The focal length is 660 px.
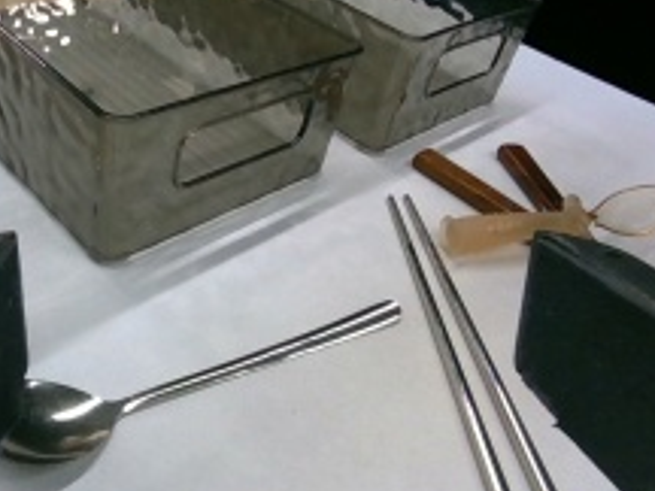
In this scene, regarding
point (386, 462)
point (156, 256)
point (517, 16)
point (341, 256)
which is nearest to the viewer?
point (386, 462)

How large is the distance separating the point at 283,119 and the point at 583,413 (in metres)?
0.315

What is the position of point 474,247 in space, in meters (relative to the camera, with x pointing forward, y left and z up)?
(0.344, -0.071, 0.000)

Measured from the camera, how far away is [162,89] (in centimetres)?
39.9

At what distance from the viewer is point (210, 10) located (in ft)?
1.282

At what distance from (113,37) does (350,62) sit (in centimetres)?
20.4

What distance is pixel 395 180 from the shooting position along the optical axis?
1.283 ft

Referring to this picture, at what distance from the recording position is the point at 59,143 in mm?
261

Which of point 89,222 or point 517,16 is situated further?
point 517,16

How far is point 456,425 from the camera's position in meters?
0.268

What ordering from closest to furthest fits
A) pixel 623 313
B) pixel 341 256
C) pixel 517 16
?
pixel 623 313 → pixel 341 256 → pixel 517 16

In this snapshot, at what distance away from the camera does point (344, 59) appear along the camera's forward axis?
0.318 meters

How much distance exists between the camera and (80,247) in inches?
11.17

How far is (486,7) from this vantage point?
47.6cm

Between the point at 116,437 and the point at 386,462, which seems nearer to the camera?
the point at 116,437

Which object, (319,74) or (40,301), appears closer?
(40,301)

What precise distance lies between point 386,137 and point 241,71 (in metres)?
0.096

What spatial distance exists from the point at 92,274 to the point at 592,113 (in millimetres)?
405

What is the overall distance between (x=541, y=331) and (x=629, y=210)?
1.204 ft

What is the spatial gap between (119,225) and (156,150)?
3.8cm

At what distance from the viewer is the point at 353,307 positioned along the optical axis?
30.1 cm

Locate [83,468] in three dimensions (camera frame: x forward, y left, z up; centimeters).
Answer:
(21.0, 8.1, -7.4)

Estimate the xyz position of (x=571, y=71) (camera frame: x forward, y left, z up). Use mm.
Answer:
(578, -199, 145)
